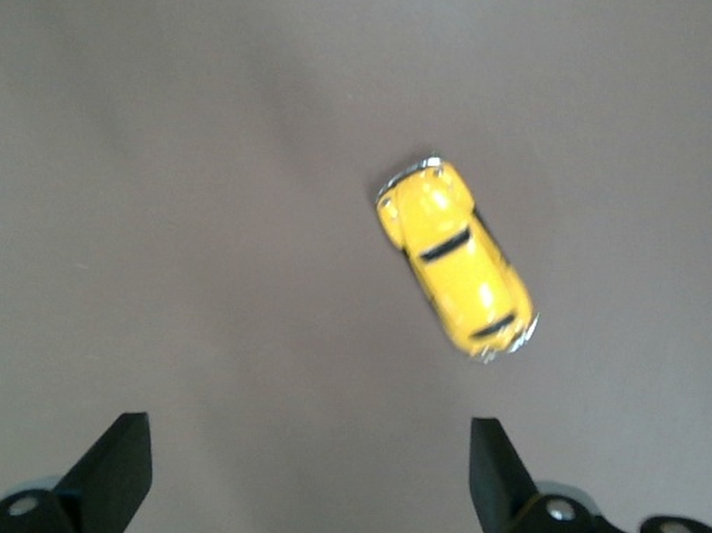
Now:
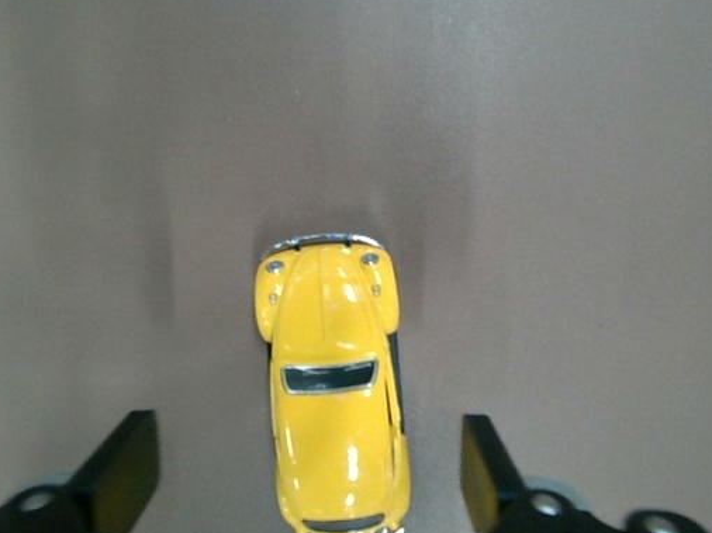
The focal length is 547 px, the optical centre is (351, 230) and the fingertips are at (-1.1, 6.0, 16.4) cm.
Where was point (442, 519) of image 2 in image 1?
[558, 312]
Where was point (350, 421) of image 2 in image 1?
[469, 267]
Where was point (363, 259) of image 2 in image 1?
[435, 173]
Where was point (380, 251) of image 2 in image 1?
[443, 164]
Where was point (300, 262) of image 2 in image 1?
[399, 193]
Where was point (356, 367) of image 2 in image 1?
[459, 236]
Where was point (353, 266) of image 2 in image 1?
[431, 180]
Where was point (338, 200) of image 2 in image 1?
[404, 147]
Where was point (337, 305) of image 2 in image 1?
[431, 207]
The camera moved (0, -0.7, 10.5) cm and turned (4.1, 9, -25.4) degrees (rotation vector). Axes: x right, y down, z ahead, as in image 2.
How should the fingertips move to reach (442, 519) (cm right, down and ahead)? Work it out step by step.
Match in image 1: (558, 312)
Lens distortion: small
Corrected for the turn = (558, 312) rotated by (-4.1, -9, 25.4) degrees = (409, 409)
Shift in y = 409 - 519 = -110 px
Pixels from centre = 409 - 230 = 179 px
Depth = (focal length × move down - pixels from centre × move ahead) / shift = (547 × (-0.7) - 179 × 10.5) / (-110) = (-382.9 - 1879.5) / (-110) = -2262.4 / (-110) = 20.6 cm
Right of the camera ≈ 3.5 cm
Down from the camera ≈ 11.1 cm
Offset = (right, down, depth) - fingertips = (3.5, 11.1, 20.6) - (-1.1, 6.0, 16.4) = (4.6, 5.1, 4.2) cm
Between the fingers? no
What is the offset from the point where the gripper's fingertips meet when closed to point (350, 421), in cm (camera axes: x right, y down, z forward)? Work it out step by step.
Match in image 1: (469, 267)
Lens distortion: small
Corrected for the turn = (469, 267) rotated by (-4.1, -9, 25.4) degrees = (349, 333)
Shift in y = 333 - 421 = -88 px
Pixels from centre = 333 - 230 = 103 px
Depth = (focal length × move down - pixels from centre × move ahead) / shift = (547 × (-0.7) - 103 × 10.5) / (-88) = (-382.9 - 1081.5) / (-88) = -1464.4 / (-88) = 16.6 cm
Right of the camera = (x - centre x) × depth / focal length = (350 - 351) × 16.6 / 547 = 0.0 cm
Down from the camera = (y - centre y) × depth / focal length = (421 - 230) × 16.6 / 547 = 5.8 cm
Offset = (right, down, depth) - fingertips = (0.0, 5.8, 16.6) - (-1.1, 6.0, 16.4) = (1.1, -0.2, 0.2) cm
Between the fingers? yes
